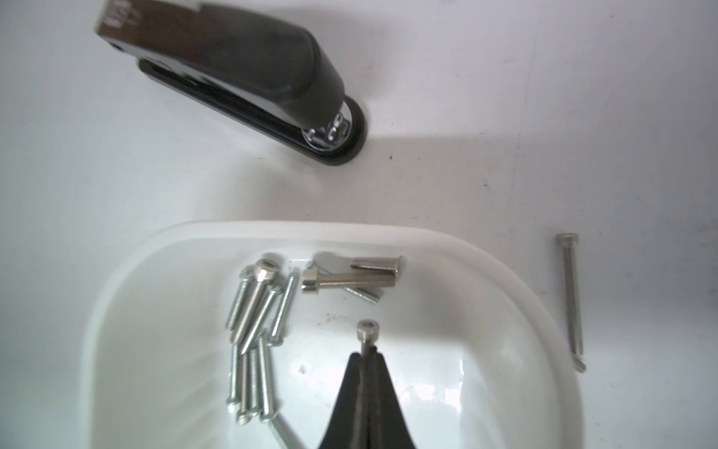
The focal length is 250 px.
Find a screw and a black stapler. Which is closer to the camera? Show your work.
Screw: pixel (265, 268), depth ≈ 14.1 cm
Black stapler: pixel (250, 64), depth ≈ 9.3 cm
Comparison: 9.3 < 14.1
Answer: black stapler
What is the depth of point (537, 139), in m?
0.129
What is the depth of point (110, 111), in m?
0.170
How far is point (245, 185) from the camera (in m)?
0.153
